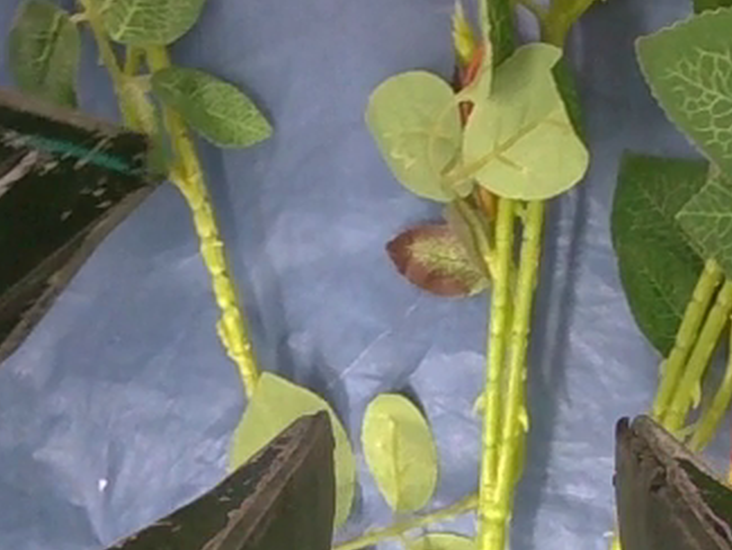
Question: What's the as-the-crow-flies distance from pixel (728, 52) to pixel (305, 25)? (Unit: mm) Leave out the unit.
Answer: 134

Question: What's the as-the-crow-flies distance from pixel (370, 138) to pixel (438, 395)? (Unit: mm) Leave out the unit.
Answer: 70

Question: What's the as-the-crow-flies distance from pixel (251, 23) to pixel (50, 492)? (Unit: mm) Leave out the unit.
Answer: 143

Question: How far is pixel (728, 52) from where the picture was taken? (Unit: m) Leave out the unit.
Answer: 0.166

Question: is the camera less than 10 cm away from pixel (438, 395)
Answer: no

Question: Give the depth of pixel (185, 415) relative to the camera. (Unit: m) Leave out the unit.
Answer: 0.274

